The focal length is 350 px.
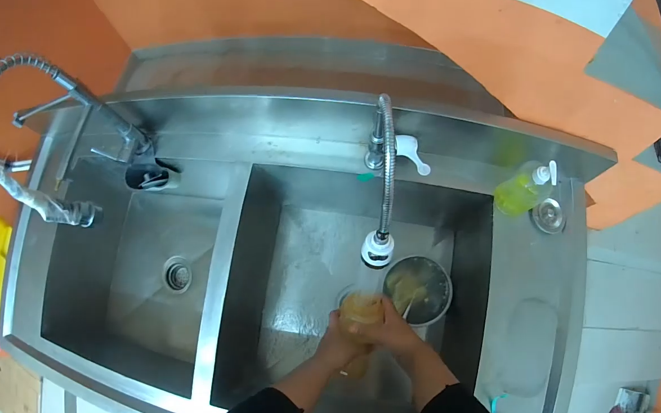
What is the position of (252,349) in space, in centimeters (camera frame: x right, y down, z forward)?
(-20.4, 37.1, 83.0)

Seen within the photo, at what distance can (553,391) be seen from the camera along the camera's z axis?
50.6cm

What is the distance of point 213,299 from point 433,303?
54.8cm

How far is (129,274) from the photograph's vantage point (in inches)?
38.55

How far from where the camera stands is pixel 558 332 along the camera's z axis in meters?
0.544

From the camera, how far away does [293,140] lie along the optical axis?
28.16 inches

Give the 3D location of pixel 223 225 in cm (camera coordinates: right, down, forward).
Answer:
(-21.4, 3.5, 67.0)

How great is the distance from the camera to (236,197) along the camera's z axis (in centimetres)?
68.5

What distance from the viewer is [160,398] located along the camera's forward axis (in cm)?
56.8

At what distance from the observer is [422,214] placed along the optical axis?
96.9cm

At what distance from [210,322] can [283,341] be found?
317 millimetres

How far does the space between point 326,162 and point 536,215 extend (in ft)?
1.480

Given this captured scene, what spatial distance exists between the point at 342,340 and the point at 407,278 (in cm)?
31.8

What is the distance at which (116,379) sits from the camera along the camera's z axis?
58.8cm

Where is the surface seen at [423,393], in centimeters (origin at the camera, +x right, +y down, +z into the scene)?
(14.7, 28.6, 46.4)

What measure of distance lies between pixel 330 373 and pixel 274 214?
516mm

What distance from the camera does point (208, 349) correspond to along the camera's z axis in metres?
0.598

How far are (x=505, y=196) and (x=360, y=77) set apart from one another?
1.376m
